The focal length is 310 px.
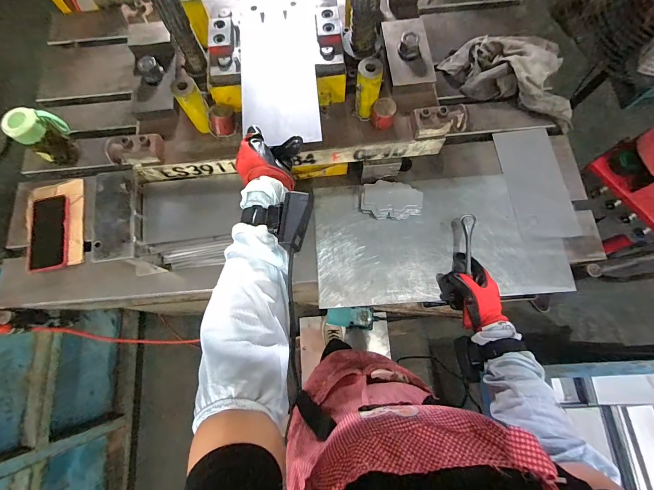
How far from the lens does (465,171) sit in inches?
27.18

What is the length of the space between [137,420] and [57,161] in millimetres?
1313

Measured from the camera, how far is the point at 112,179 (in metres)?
0.566

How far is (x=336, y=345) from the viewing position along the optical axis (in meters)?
1.320

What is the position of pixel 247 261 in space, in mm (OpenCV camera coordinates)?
(-93, 19, 366)

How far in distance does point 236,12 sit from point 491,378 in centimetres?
74.4

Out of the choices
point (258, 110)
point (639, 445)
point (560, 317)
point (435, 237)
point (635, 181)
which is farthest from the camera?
point (560, 317)

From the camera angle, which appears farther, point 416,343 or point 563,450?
point 416,343

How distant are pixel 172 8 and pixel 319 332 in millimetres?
1192

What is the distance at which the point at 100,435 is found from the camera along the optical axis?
1.272 metres

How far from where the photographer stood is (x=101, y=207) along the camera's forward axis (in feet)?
1.814

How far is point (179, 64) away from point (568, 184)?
0.845 m

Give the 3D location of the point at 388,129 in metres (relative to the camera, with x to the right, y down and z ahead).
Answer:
(0.113, -0.212, 0.575)

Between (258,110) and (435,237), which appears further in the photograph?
(435,237)

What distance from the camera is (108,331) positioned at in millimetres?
1381

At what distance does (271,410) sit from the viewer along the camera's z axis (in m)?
0.285

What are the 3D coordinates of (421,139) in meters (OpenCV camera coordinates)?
(0.169, -0.188, 0.558)

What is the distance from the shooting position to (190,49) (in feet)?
1.764

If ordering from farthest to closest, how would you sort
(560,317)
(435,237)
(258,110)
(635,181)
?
(560,317)
(635,181)
(435,237)
(258,110)

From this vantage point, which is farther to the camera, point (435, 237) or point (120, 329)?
point (120, 329)

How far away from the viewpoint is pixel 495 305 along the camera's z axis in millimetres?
539

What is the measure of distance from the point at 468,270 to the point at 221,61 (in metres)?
0.566

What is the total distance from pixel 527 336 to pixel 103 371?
2.066m
